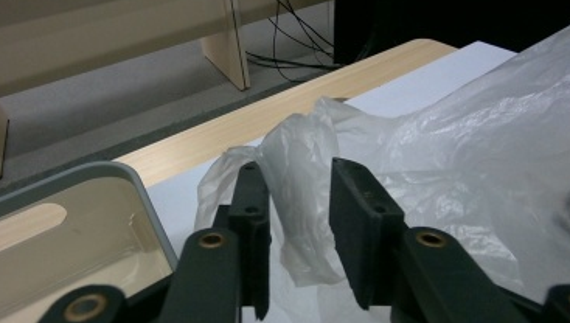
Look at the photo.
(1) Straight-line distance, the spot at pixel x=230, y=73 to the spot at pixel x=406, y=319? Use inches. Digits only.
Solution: 73.8
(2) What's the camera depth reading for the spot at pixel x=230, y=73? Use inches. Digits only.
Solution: 72.6
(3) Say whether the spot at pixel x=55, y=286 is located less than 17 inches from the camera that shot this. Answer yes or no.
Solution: Yes.
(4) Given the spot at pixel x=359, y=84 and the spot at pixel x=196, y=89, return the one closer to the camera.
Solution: spot at pixel x=359, y=84
